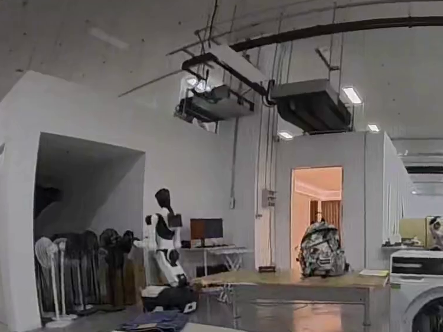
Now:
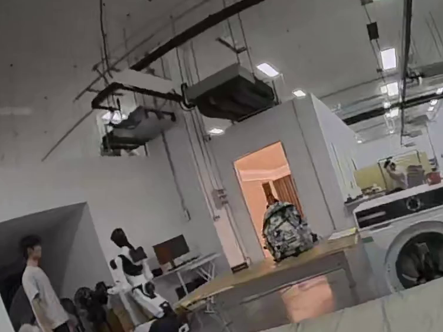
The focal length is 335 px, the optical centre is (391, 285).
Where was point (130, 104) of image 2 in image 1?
[217, 79]
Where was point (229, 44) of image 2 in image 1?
[325, 58]
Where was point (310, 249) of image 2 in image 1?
[339, 276]
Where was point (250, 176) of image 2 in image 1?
[303, 189]
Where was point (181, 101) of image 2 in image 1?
[264, 96]
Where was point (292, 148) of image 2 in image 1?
[351, 177]
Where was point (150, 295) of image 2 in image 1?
[172, 262]
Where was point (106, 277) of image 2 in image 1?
[137, 229]
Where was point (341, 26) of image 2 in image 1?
[432, 77]
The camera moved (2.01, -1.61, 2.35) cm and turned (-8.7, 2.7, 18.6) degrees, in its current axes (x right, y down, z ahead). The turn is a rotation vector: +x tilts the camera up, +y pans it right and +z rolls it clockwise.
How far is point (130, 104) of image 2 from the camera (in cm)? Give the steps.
Same point in image 1: (217, 79)
Lens distortion: too large to triangulate
Estimated depth ~ 392.2 cm
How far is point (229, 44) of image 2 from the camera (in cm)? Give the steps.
Same point in image 1: (325, 58)
Lens distortion: too large to triangulate
Estimated depth ~ 560.8 cm
